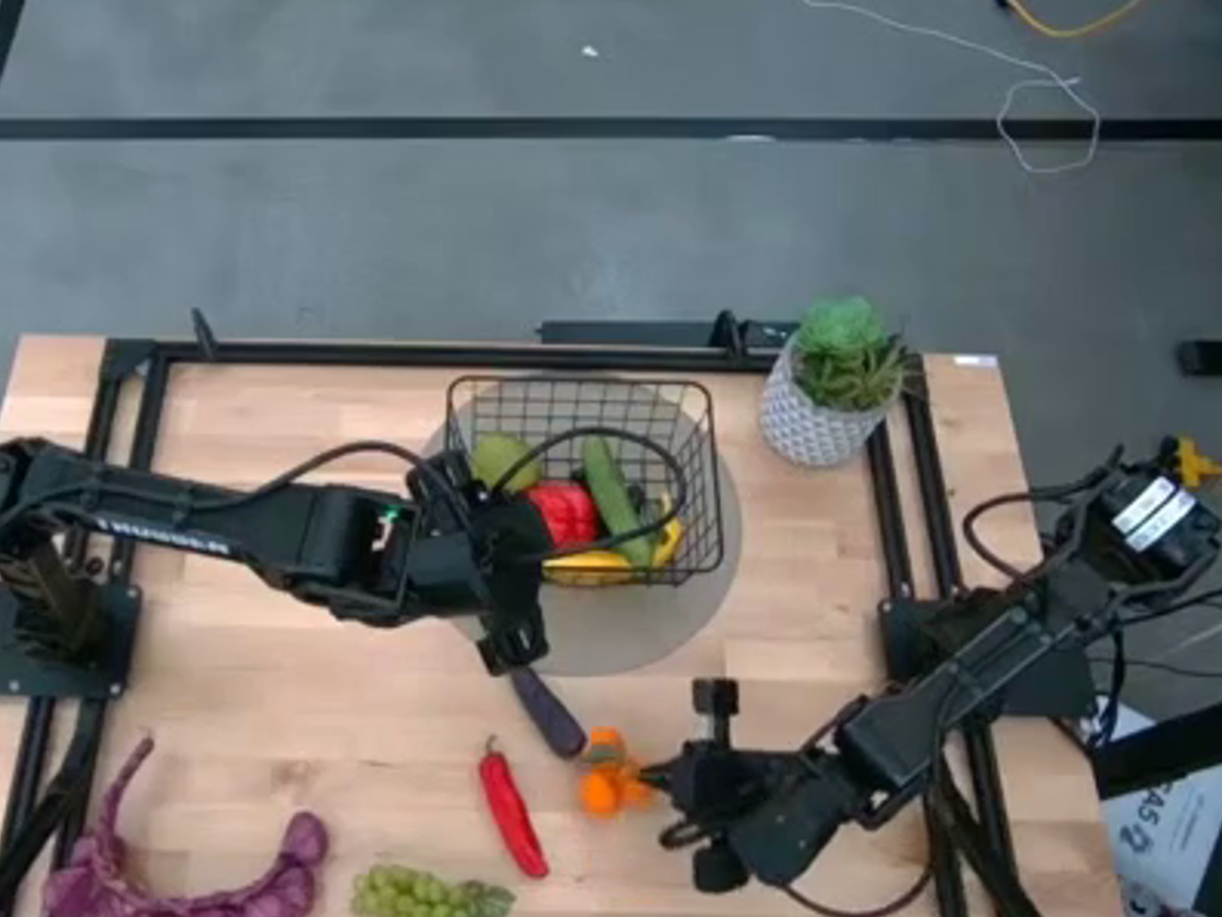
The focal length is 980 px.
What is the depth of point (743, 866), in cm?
86.8
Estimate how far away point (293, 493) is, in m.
0.644
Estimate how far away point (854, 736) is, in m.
0.758
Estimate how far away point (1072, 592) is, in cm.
66.3
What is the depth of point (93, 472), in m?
0.640
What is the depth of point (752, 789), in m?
0.829
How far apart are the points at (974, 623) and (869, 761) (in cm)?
22.3
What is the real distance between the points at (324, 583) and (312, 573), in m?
0.011
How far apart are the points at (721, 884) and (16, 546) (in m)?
0.623
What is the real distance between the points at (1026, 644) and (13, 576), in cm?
76.7
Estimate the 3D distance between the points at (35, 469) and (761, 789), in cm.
61.4
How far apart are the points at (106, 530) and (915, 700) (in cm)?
59.4
